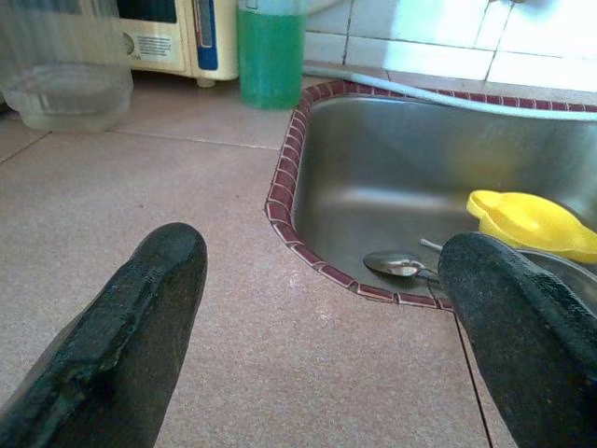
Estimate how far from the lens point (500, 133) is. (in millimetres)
444
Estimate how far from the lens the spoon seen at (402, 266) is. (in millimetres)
423
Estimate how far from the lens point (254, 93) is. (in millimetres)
345
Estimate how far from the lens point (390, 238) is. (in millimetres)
458
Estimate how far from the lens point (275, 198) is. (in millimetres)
242
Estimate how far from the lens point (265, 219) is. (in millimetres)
222
